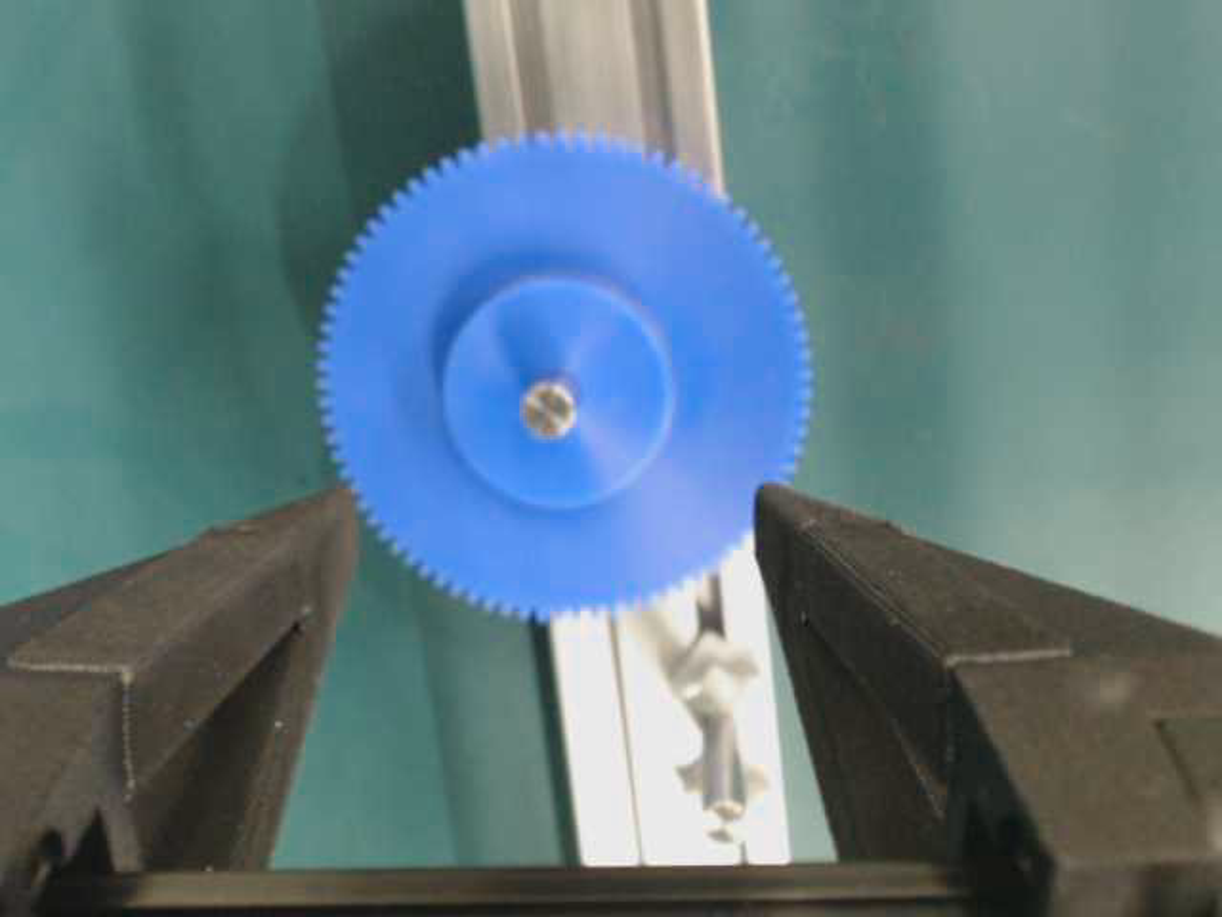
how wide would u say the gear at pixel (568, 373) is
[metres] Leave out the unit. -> 0.128
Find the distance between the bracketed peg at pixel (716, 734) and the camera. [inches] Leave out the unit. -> 13.7
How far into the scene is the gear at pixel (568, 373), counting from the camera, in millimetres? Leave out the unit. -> 299
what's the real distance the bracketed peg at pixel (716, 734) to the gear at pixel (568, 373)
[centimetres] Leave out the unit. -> 11.9
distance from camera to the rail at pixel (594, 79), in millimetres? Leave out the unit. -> 318
